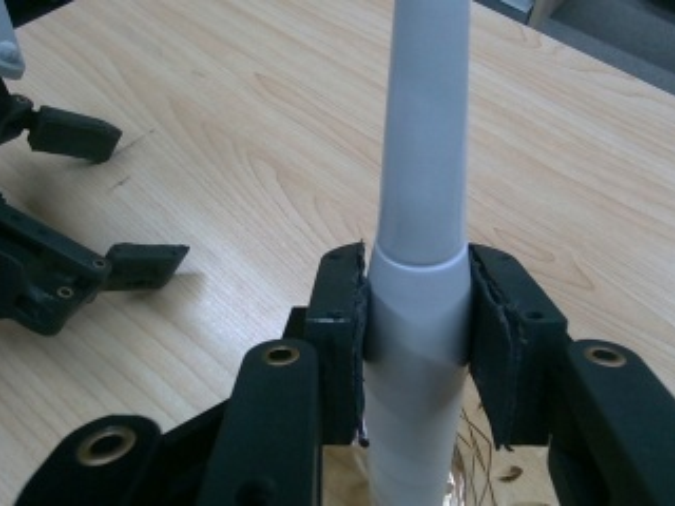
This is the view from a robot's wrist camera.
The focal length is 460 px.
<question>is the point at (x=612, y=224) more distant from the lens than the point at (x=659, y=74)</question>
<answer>nope</answer>
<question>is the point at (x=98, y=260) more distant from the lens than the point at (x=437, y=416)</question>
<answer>yep</answer>
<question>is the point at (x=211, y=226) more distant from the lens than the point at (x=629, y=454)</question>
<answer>yep</answer>
